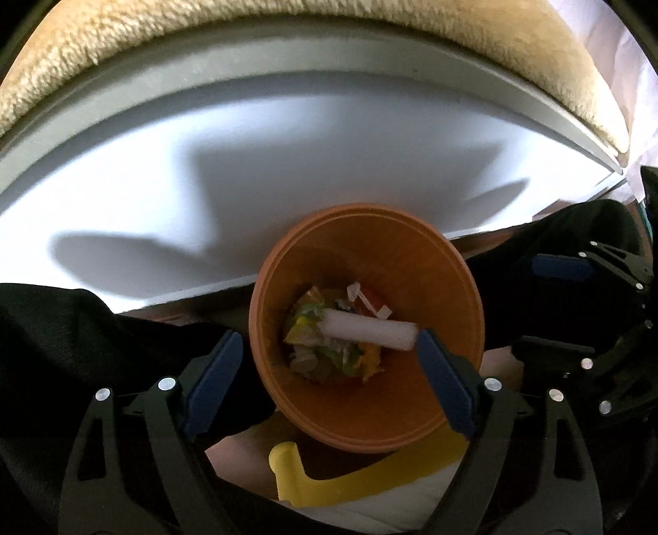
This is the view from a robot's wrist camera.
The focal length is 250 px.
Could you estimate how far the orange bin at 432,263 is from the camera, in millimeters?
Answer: 281 millimeters
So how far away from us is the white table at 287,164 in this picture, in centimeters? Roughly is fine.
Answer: 16 centimeters
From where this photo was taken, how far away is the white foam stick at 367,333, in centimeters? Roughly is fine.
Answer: 30 centimeters
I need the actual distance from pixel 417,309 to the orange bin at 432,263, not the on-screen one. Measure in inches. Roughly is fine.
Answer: 4 inches
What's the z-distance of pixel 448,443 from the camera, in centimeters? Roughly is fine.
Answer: 23 centimeters
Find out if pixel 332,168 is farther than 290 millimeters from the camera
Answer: no
